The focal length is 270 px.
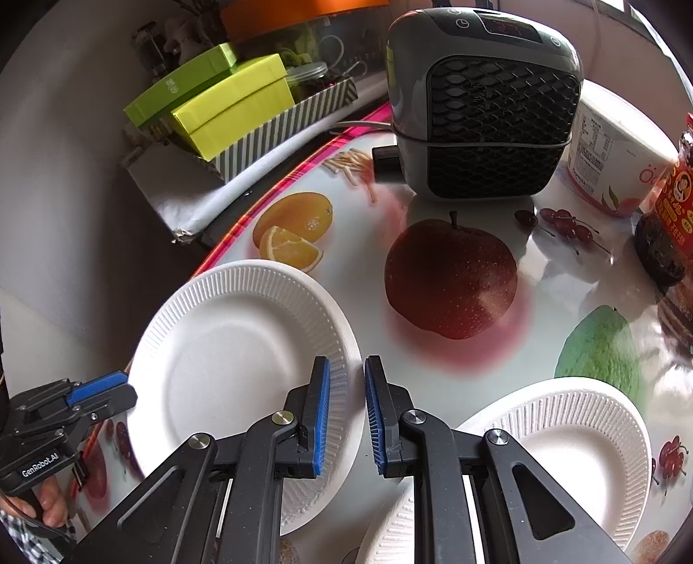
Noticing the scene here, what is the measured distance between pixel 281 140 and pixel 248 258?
18.4cm

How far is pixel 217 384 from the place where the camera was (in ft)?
0.482

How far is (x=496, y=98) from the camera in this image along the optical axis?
0.314ft

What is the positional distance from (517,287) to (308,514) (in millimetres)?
165

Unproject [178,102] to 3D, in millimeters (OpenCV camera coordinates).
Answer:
(-203, -222, 231)

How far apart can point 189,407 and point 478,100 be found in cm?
24.2

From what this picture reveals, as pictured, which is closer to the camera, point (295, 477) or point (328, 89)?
point (295, 477)

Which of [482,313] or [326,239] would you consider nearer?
[482,313]

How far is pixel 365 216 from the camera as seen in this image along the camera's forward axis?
7.51 inches

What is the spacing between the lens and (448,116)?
0.111 meters

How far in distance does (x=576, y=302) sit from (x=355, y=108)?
0.366 meters

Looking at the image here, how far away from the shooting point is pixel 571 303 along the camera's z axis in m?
0.125

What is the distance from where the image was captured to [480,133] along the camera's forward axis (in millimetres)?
116

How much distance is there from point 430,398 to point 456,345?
3.1 cm

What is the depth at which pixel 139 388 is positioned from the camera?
0.142m

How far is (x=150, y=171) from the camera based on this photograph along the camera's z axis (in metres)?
0.427

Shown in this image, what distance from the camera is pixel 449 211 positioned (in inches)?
7.02

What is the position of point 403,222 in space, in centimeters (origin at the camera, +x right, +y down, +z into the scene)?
(3.9, -4.1, 18.1)

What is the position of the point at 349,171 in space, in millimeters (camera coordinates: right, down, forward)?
(2, -94, 219)

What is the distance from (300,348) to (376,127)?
23.0 centimetres

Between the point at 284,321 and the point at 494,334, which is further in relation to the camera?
the point at 284,321

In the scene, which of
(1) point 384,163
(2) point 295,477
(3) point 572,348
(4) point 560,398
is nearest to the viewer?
(2) point 295,477

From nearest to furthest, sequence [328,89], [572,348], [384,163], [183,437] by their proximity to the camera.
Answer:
1. [572,348]
2. [183,437]
3. [384,163]
4. [328,89]
